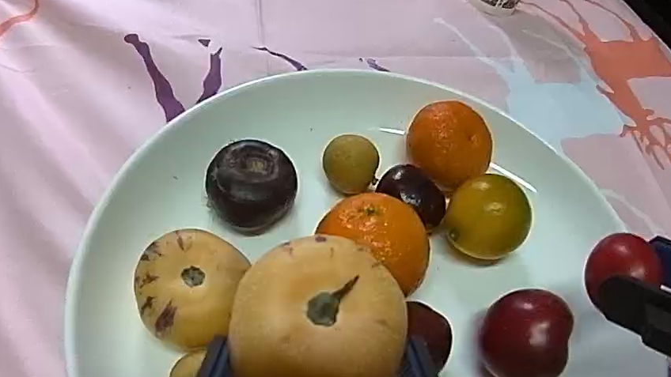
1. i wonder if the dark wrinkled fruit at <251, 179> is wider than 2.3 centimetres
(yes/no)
Yes.
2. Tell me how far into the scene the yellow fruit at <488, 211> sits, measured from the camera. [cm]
20.1 centimetres.
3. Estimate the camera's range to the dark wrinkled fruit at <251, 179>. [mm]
208 millimetres.
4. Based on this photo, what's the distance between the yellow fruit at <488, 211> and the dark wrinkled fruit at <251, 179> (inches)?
4.1 inches.
